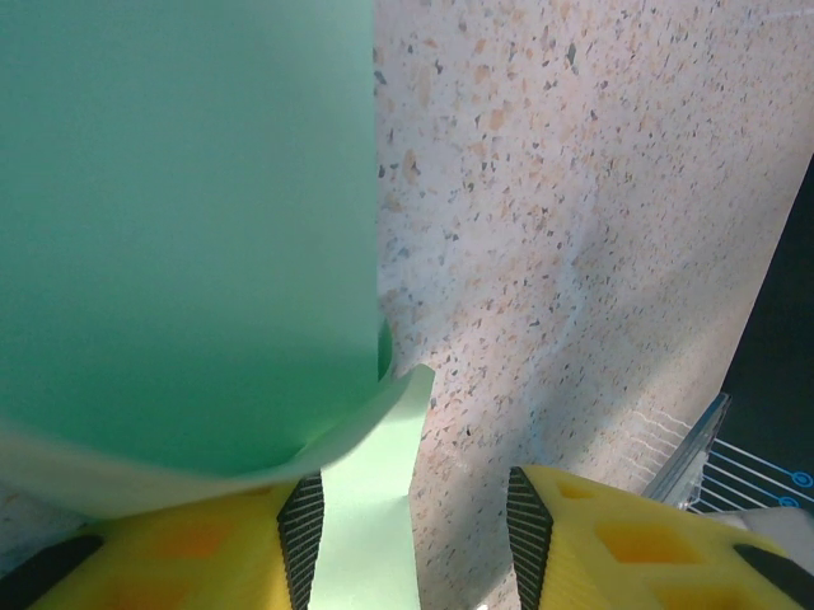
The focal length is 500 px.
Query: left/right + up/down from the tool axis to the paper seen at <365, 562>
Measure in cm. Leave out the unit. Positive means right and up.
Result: [-1.1, -3.1]
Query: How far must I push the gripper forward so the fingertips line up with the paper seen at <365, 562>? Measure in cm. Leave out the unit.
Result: 0.6
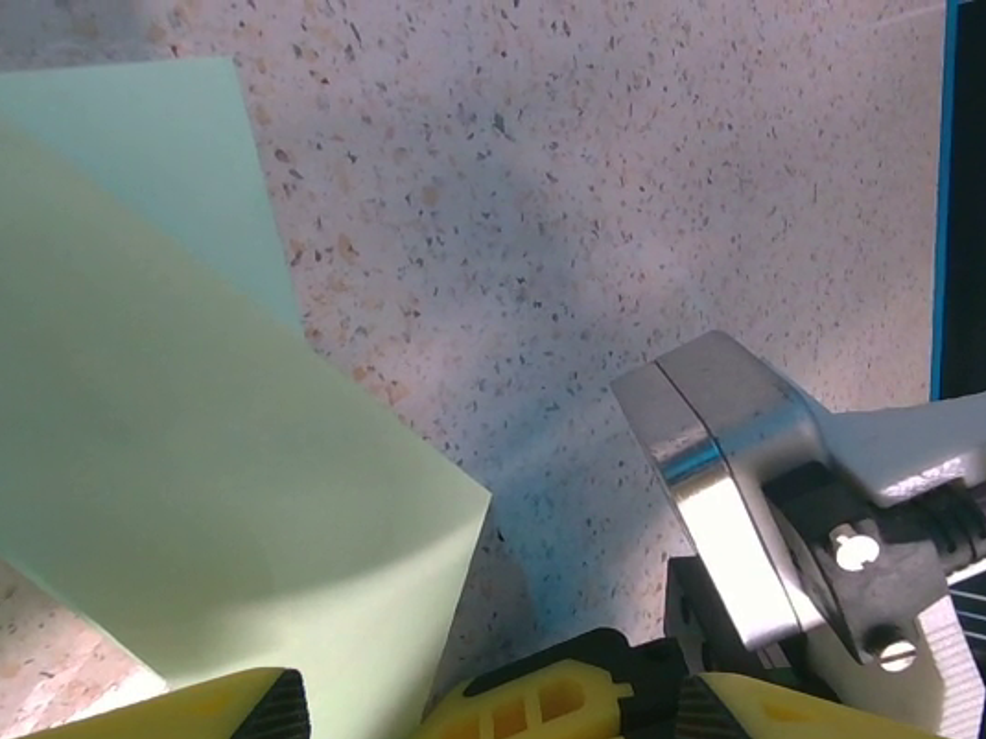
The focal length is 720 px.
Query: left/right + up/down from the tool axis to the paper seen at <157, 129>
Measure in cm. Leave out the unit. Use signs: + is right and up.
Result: [-5.1, 6.6]
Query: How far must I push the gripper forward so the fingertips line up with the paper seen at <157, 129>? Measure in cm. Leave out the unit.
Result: 4.8
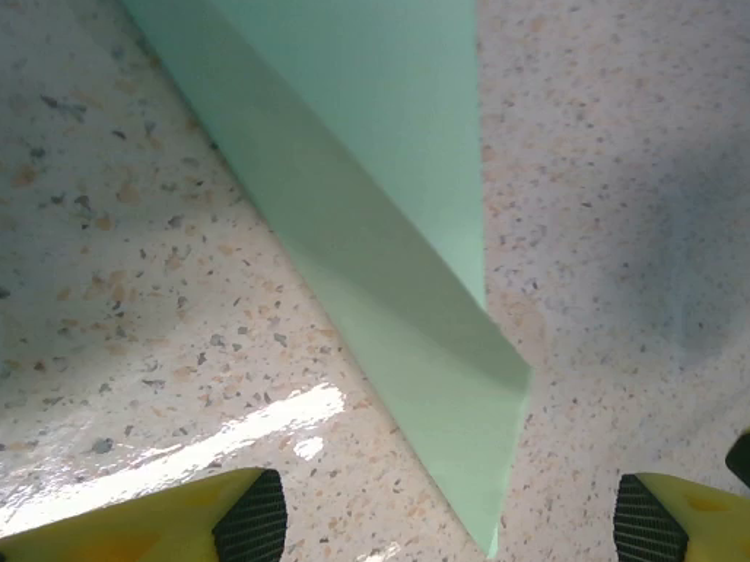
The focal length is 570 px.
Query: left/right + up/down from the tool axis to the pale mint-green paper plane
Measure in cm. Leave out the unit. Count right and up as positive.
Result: [-3.0, 6.1]
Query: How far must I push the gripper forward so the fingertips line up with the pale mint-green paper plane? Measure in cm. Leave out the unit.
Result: 6.9
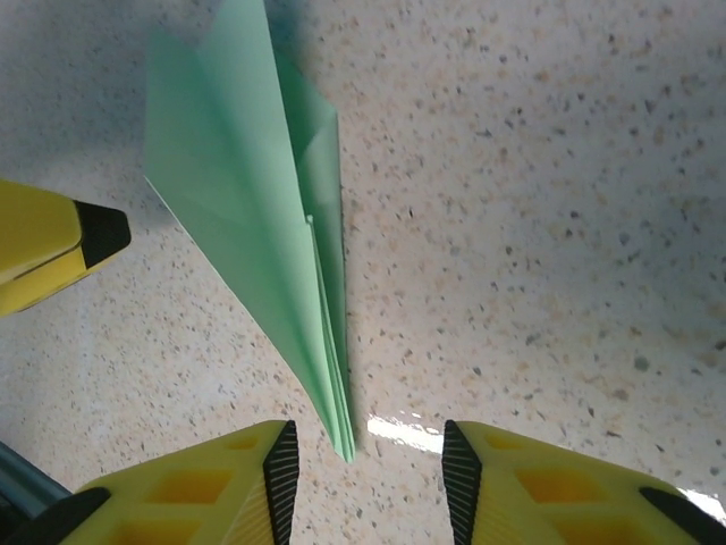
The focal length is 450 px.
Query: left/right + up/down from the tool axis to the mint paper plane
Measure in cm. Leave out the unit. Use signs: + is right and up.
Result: [-5.2, 3.3]
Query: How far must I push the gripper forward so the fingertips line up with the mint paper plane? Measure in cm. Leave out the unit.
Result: 11.8
